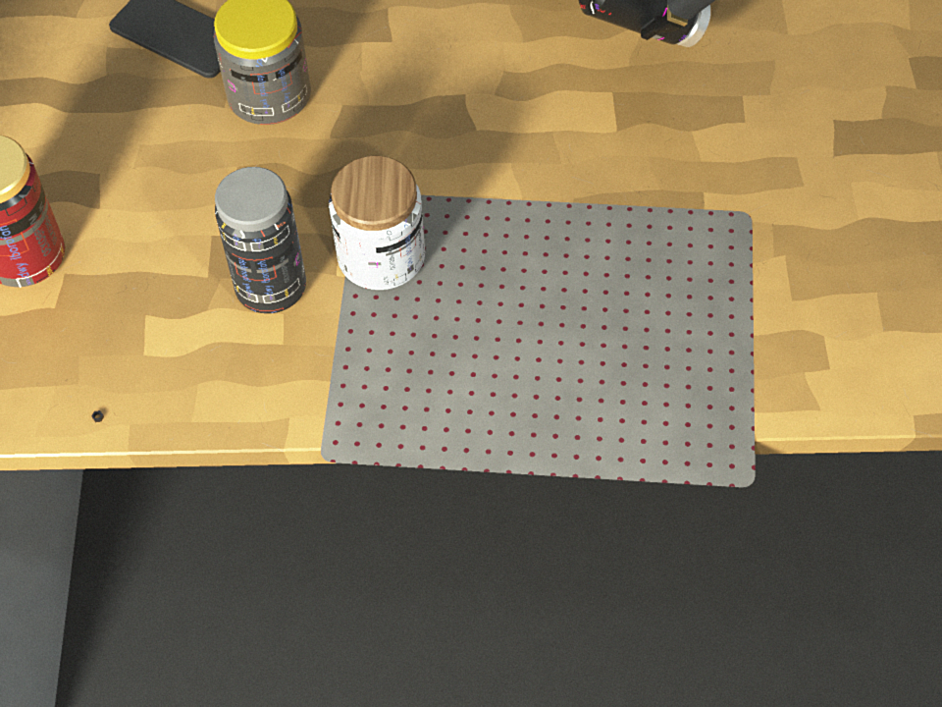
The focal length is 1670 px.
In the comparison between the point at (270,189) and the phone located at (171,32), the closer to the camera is the point at (270,189).
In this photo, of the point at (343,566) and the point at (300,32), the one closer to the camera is the point at (300,32).
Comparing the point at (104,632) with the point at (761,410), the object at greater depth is the point at (104,632).
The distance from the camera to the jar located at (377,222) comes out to 1.54 metres.
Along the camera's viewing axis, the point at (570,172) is 1.71 metres out.
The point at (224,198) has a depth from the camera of 1.51 metres.
